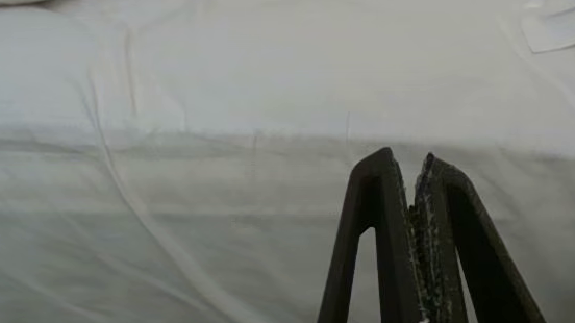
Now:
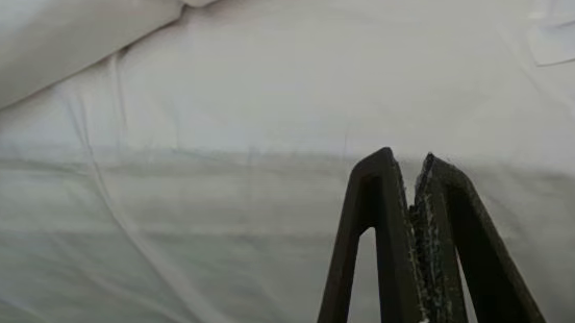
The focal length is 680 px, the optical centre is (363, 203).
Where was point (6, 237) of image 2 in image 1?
[20, 217]
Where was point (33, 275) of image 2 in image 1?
[45, 255]
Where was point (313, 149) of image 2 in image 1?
[315, 133]
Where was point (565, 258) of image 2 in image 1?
[559, 238]
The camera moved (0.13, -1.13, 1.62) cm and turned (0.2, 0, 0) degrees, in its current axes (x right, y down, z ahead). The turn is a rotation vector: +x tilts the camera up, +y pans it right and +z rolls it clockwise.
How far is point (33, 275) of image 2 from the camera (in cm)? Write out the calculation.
Match in image 1: (45, 255)
Lens distortion: small
Without the rotation = (45, 255) rotated by (-0.2, 0, 0) degrees = (45, 257)
Parallax in y = 257 - 275 = -18 px
Pixels from centre = 257 - 203 = 54 px
Depth = (focal length · move down - pixels from centre · move ahead) / parallax = (680 · (-1.13) - 54 · 1.62) / (-18) = (-768.4 - 87.48) / (-18) = -855.88 / (-18) = 47.5 cm
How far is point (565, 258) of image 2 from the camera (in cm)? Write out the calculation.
Match in image 1: (559, 238)
Lens distortion: small
Without the rotation = (559, 238) rotated by (-0.2, 0, 0) degrees = (559, 240)
Parallax in y = 240 - 258 = -18 px
Pixels from centre = 240 - 203 = 37 px
Depth = (focal length · move down - pixels from centre · move ahead) / parallax = (680 · (-1.13) - 37 · 1.62) / (-18) = (-768.4 - 59.94) / (-18) = -828.34 / (-18) = 46.0 cm
